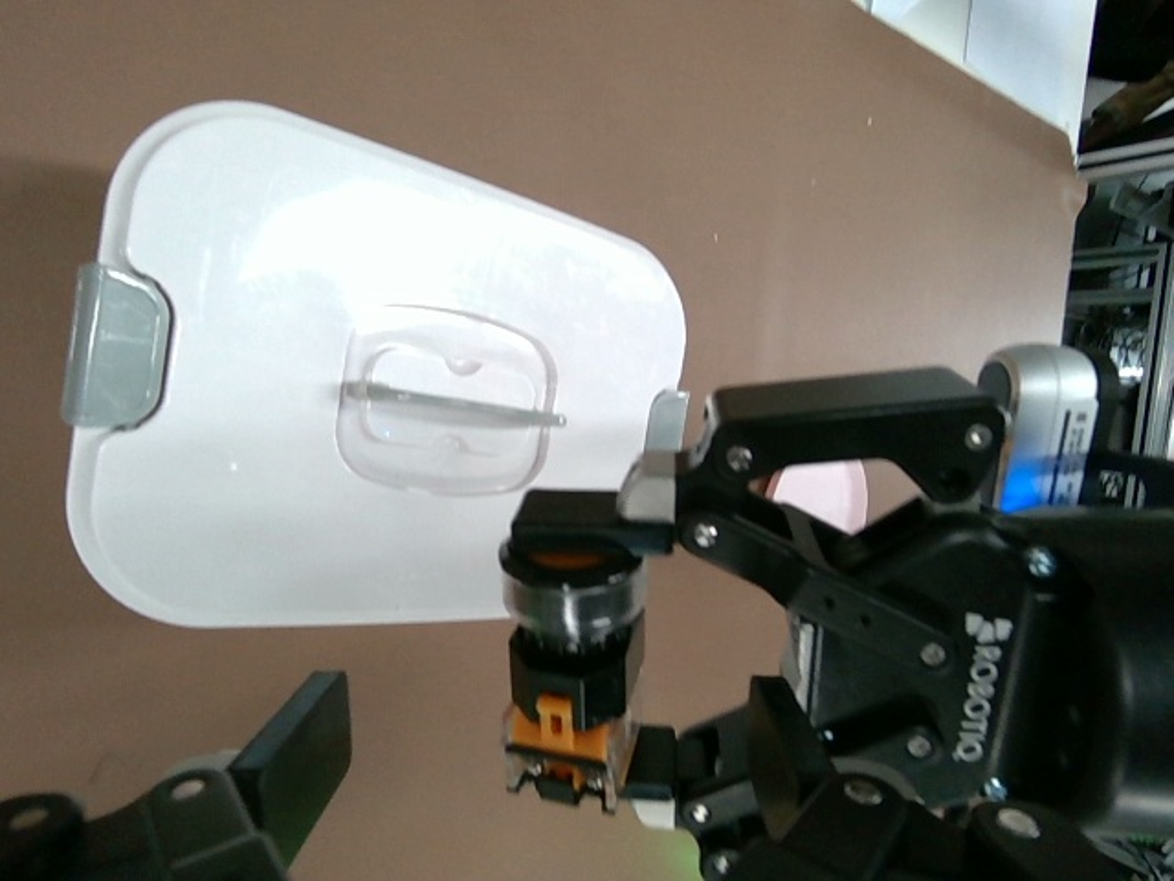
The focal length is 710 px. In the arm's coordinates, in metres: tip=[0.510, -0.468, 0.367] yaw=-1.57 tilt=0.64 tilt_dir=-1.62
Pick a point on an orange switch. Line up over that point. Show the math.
Orange switch: at (571, 687)
Where the gripper would land: (296, 540)
Gap right in the image ~ 0.014 m
Gap up in the image ~ -0.001 m
Image right, in the arm's axes = (cos(yaw), sin(yaw)) = (cos(-1.57), sin(-1.57)) = (0.001, -1.000)
Image up, in the arm's axes = (-sin(yaw), cos(yaw)) = (1.000, 0.001)
Move = gap right * image right + gap up * image up = 0.014 * (0.001, -1.000) + (-0.001) * (1.000, 0.001) = (-0.001, -0.014) m
Target = tip + move = (0.510, -0.468) + (-0.001, -0.014) = (0.509, -0.482) m
Length of the move = sqrt((-0.001)**2 + (-0.014)**2) = 0.014 m
Lined up already (within 0.02 m)? 0.014 < 0.02, so yes
